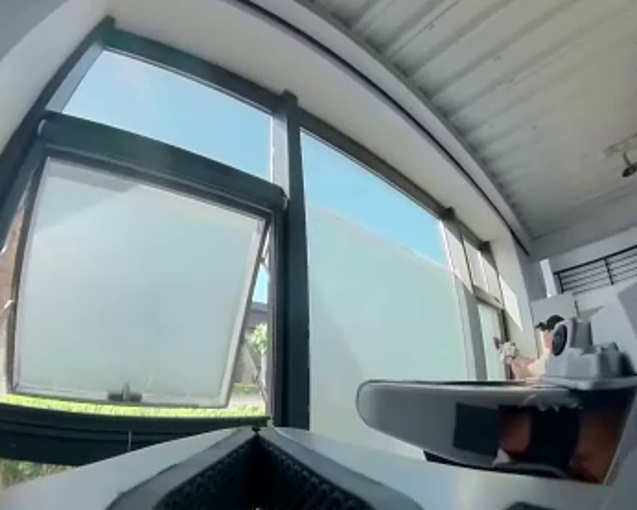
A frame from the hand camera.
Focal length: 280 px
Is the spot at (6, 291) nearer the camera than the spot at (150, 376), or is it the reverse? The spot at (6, 291)
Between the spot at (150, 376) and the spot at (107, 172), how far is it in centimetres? Approx. 71.3cm
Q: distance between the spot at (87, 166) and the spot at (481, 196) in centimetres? Approx. 263.1cm
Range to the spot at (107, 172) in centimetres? Approx. 67.2cm
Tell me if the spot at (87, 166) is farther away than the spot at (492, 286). No
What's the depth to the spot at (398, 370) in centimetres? Approx. 135.8cm
